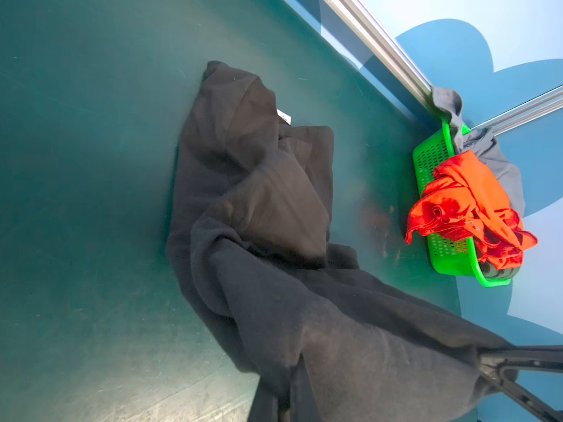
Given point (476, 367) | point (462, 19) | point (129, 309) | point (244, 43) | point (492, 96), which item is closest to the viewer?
point (476, 367)

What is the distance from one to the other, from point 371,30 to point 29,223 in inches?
21.25

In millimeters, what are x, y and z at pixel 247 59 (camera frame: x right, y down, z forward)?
(-48, -201, 342)

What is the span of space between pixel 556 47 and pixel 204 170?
71.7 centimetres

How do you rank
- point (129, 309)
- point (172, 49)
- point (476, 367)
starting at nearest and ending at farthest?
1. point (476, 367)
2. point (129, 309)
3. point (172, 49)

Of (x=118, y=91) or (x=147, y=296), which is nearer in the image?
(x=147, y=296)

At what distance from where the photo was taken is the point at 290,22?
0.421 meters

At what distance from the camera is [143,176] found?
229mm

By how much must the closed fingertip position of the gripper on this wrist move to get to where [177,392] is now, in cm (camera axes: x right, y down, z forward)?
(-9.3, 9.8, 11.4)

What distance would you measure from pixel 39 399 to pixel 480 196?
0.628 meters

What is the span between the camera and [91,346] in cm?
18.1

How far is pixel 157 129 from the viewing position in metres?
0.247

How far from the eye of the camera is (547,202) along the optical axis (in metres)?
0.539

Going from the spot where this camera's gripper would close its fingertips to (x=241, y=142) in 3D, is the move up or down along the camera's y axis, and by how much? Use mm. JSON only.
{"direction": "up", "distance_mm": 125}

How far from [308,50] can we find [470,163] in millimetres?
362

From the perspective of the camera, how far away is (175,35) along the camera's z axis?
0.932 ft

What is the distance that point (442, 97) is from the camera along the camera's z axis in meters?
0.521

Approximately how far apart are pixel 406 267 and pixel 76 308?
0.501 m

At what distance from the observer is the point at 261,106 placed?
0.970 ft

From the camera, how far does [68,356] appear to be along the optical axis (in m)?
0.173

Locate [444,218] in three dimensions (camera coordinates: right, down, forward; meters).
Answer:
(0.308, 0.014, 0.447)

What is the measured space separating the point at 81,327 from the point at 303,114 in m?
0.364

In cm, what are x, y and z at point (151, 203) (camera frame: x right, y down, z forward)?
(-12.6, -0.6, 22.8)

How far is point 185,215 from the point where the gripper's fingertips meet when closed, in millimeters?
171

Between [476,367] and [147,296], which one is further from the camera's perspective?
[147,296]

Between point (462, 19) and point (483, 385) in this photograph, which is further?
point (462, 19)

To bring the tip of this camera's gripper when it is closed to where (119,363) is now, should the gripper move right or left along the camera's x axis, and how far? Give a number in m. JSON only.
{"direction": "left", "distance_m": 0.132}
